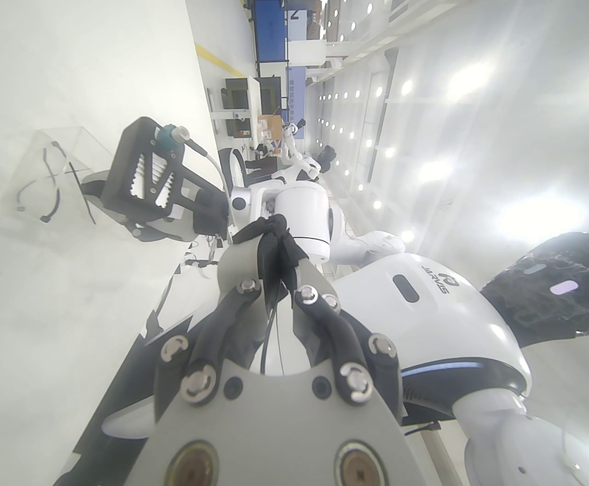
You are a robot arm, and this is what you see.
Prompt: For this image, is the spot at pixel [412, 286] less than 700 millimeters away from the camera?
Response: yes

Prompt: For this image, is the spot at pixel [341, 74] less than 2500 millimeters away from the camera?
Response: no

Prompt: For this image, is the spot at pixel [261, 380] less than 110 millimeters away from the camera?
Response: yes

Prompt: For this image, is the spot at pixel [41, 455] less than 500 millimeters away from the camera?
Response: yes

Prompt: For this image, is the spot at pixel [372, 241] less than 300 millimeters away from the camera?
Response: no

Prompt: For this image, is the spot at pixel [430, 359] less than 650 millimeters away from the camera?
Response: yes

